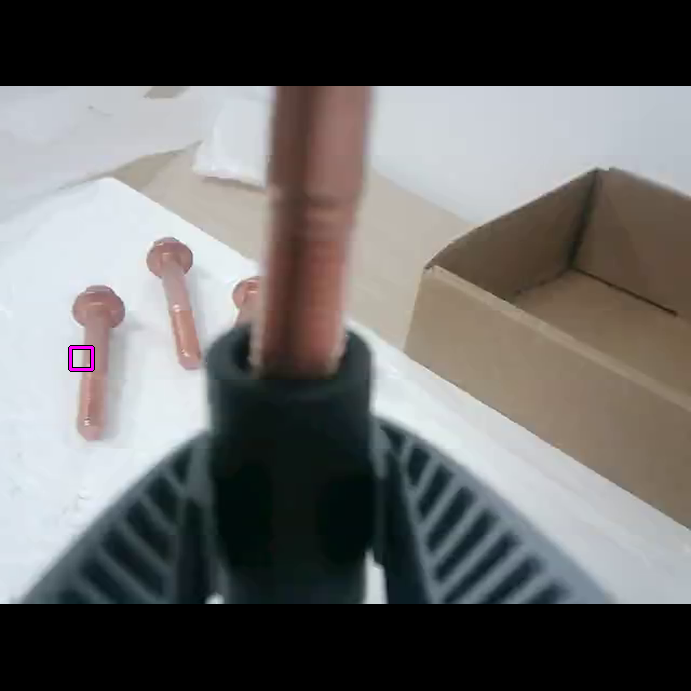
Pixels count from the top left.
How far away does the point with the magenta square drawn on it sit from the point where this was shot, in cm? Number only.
19.9
